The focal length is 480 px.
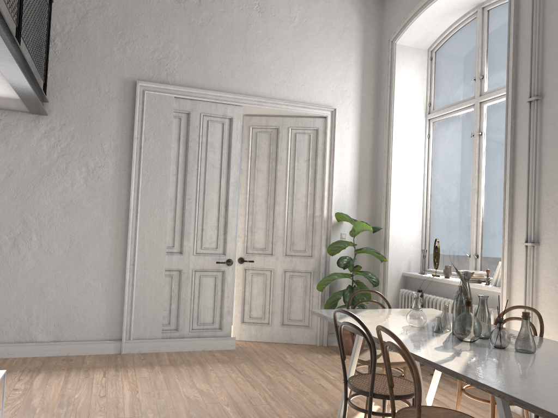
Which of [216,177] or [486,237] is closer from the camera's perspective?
[486,237]

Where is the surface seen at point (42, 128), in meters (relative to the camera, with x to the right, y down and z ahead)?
(-2.41, -0.86, 4.94)

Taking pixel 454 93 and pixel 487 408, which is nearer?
pixel 487 408

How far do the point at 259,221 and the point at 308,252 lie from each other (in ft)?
2.38

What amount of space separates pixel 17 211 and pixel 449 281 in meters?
4.47

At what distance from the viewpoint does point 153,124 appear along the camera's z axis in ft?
17.4

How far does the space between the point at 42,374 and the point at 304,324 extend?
291cm

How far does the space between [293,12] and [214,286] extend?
342 centimetres

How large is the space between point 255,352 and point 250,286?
882 mm

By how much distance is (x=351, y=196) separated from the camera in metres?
6.07

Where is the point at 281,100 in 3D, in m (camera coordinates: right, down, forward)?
(0.04, -1.35, 5.80)

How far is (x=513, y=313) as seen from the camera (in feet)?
13.0

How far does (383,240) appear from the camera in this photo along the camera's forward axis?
5890 mm

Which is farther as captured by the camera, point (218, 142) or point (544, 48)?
point (218, 142)

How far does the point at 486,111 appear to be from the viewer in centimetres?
510

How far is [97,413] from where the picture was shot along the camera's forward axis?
3.48m

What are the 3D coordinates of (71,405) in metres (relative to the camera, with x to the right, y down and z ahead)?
(-1.55, 1.44, 3.61)

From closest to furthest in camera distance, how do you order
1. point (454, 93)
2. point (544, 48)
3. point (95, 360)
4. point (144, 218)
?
point (544, 48), point (95, 360), point (144, 218), point (454, 93)

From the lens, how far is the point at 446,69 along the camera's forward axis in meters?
5.78

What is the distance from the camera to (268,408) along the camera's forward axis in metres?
3.73

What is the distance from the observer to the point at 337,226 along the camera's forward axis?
19.7ft

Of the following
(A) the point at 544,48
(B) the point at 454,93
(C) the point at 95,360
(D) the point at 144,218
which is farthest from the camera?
(B) the point at 454,93

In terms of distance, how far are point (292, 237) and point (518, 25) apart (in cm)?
325
